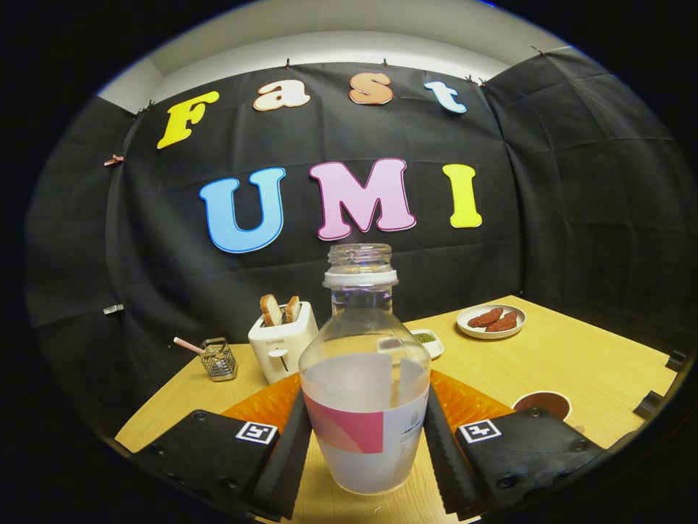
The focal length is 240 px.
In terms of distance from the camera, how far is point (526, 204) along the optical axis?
90.5cm

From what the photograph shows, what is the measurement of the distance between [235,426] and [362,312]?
7.9 cm

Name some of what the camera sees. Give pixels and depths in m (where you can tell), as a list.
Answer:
- table (583, 364)
- bottle (365, 378): 0.083 m

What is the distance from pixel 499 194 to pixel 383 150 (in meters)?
0.590

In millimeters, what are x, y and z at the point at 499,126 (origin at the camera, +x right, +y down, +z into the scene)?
(775, -855, 884)

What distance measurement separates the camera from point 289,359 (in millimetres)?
389

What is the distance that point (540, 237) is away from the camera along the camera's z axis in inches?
34.03

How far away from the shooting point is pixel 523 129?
29.75 inches

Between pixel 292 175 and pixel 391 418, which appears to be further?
pixel 292 175

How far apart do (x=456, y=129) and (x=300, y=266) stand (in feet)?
3.092

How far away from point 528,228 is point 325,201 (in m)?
0.971

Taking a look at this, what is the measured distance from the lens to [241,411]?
81mm

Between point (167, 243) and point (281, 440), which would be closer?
point (281, 440)

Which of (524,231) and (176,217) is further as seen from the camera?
(524,231)

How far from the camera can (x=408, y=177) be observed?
79.7 cm

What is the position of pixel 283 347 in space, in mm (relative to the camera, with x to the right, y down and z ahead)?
(-120, 171, 386)

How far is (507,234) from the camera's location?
93.0 centimetres

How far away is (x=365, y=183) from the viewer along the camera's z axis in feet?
2.516
